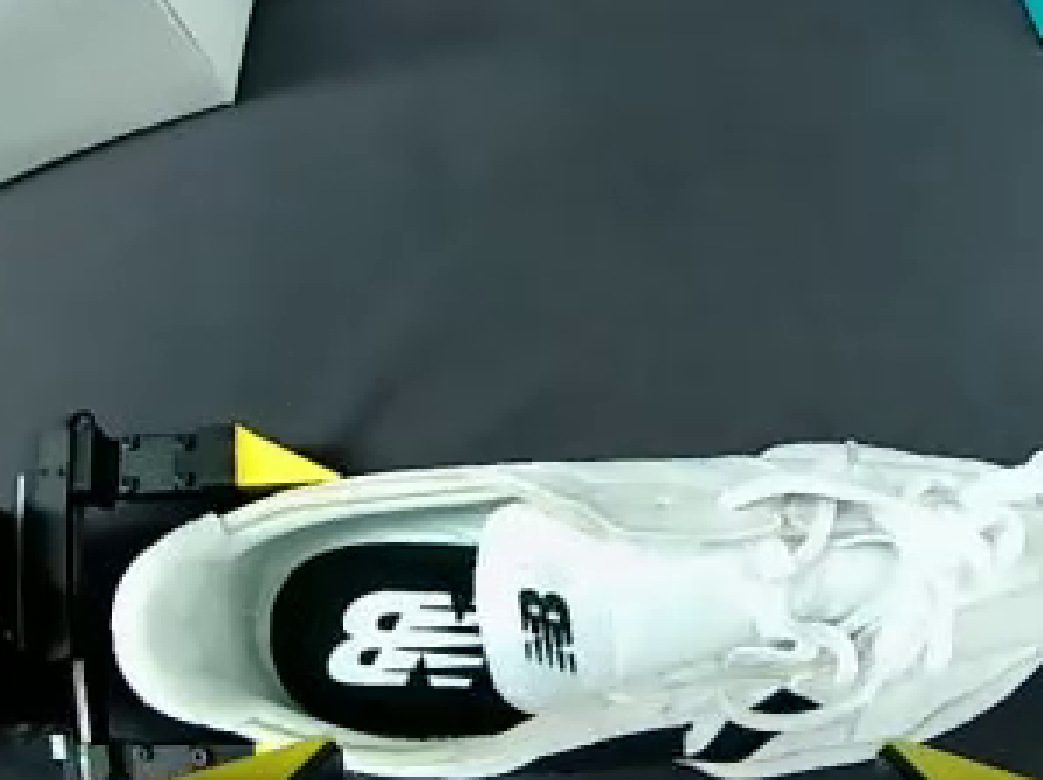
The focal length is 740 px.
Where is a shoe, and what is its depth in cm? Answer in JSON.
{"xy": [796, 603], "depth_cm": 17.2}
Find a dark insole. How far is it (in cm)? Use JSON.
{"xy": [376, 634], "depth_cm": 21.1}
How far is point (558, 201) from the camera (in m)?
0.27
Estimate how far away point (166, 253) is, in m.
0.27
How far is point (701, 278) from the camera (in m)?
0.27
